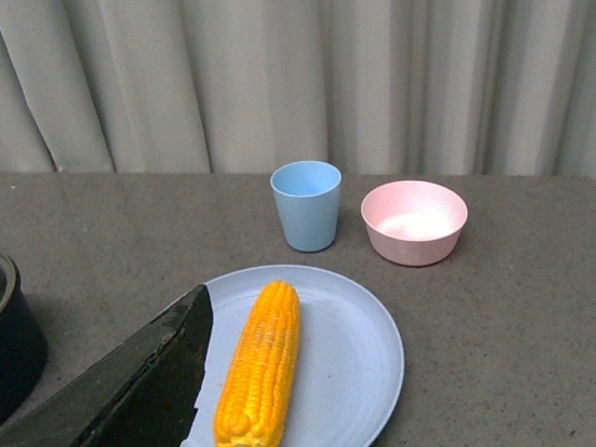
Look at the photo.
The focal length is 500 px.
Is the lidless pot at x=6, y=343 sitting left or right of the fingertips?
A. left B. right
A

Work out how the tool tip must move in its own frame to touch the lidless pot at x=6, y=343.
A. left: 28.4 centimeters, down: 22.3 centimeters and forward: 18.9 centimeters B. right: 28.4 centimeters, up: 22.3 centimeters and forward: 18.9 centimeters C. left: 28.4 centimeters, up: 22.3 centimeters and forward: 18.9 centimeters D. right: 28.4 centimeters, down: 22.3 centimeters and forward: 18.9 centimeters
A

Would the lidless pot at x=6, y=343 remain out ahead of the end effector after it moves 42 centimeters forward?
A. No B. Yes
A

